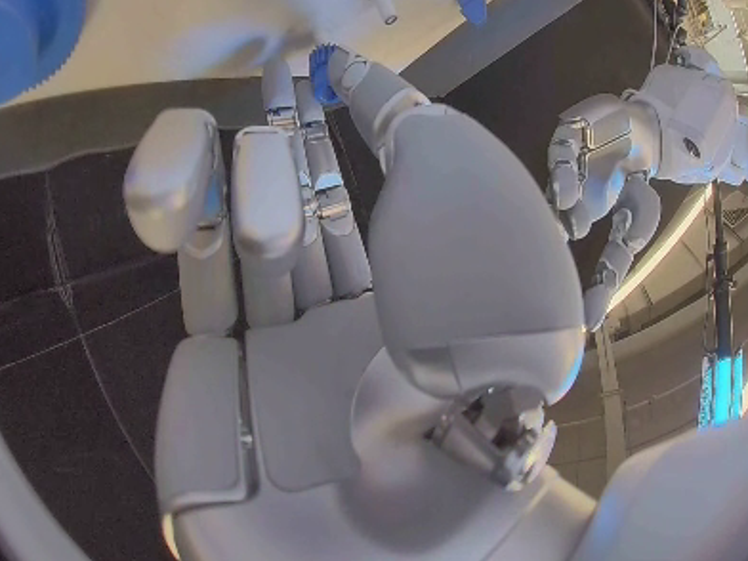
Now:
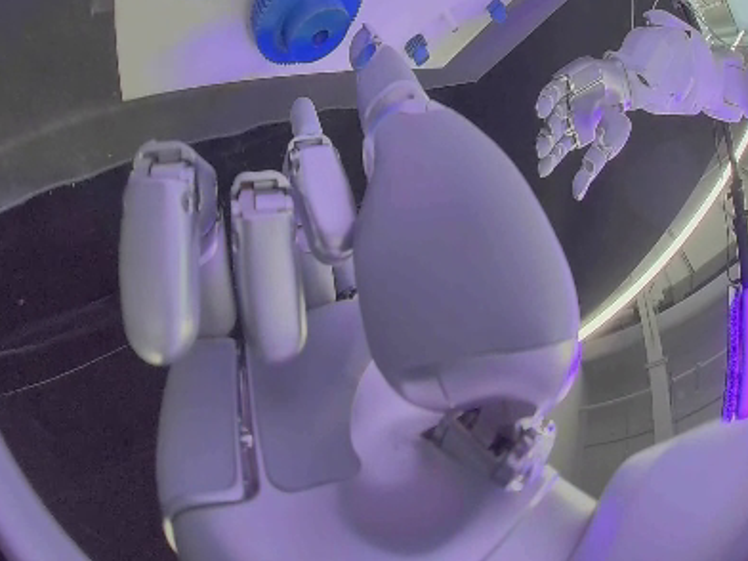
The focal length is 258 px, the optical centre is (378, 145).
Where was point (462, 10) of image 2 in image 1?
out of view
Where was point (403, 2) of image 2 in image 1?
out of view
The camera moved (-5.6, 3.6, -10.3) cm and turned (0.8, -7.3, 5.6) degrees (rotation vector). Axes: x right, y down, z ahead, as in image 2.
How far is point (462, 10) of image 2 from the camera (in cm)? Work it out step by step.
Match in image 1: out of view, so can't triangulate
Depth by eye ≈ 25.2 cm
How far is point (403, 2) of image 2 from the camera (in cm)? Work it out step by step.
Match in image 1: out of view, so can't triangulate
Depth by eye ≈ 18.2 cm
